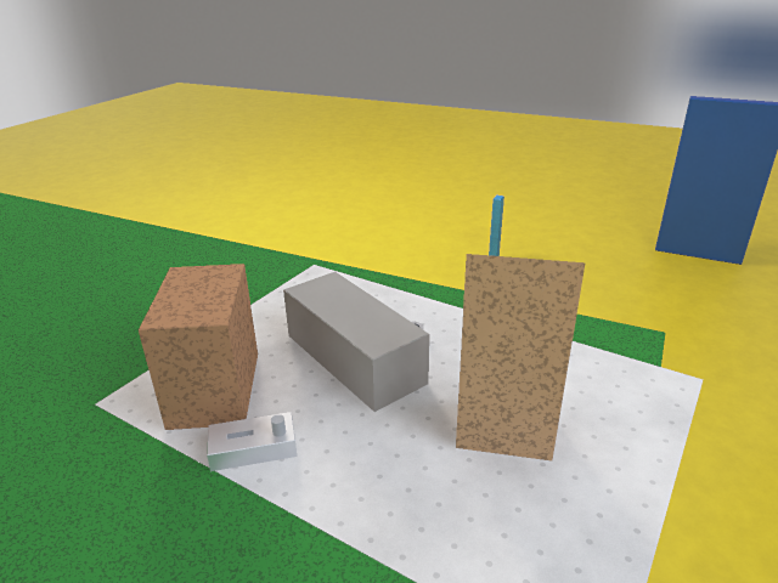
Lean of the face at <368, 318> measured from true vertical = 90 degrees
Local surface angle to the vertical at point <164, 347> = 0 degrees
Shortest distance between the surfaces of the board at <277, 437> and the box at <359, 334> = 0.060m
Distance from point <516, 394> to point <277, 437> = 0.176m
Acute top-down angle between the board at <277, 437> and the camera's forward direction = 78 degrees
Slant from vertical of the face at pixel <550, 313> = 0 degrees
